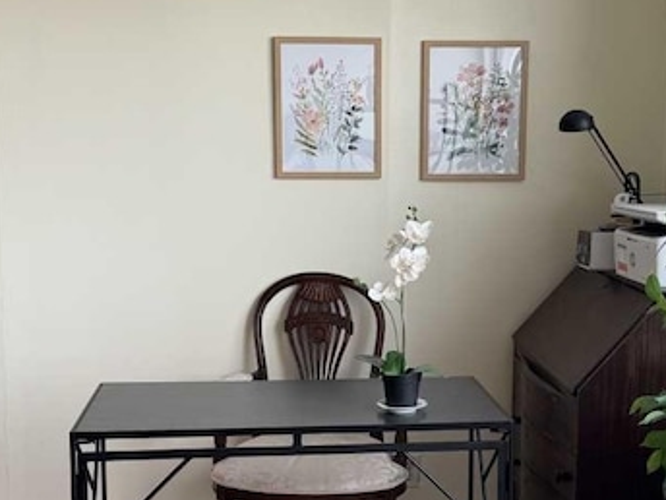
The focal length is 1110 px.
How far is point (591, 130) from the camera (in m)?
3.543
